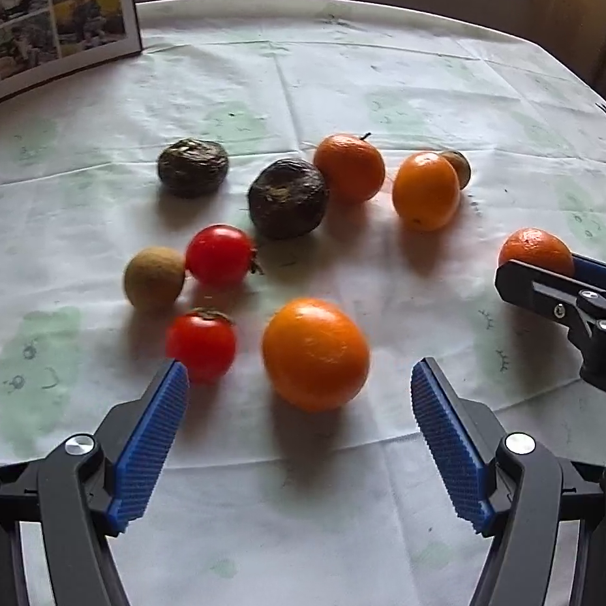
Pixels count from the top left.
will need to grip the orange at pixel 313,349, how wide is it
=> Approx. 0.039 m.
